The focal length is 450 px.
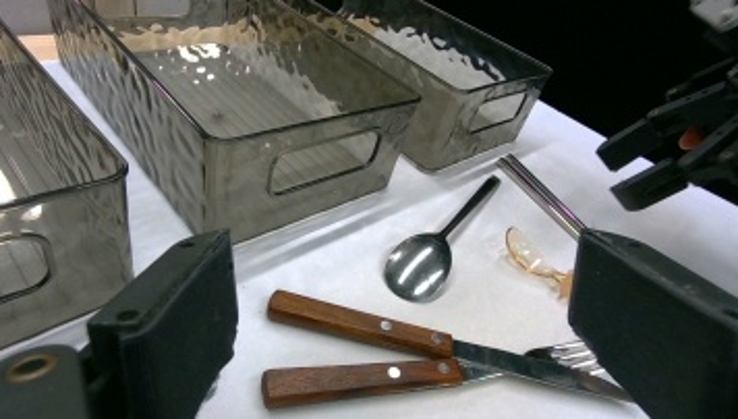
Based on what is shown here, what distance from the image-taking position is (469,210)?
33.2 cm

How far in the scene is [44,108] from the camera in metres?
0.24

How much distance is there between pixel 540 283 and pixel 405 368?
13.6cm

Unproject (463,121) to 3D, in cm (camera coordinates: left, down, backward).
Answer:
(-7.4, -6.9, -35.6)

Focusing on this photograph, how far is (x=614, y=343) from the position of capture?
85 mm

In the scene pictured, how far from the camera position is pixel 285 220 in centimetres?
28.0

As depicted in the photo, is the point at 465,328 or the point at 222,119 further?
the point at 222,119

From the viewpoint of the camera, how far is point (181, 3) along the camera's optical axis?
0.41 meters

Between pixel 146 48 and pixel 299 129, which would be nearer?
pixel 299 129

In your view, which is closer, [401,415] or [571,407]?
[401,415]

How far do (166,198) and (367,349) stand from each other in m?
0.15

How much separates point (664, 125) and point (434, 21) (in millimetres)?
266

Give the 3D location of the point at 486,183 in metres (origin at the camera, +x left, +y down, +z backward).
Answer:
(-0.096, -0.021, -0.371)

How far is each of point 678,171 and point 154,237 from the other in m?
0.32

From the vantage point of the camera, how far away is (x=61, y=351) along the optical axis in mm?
62

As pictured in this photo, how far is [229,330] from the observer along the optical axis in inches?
3.57

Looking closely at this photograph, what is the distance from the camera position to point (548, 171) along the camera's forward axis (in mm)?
434
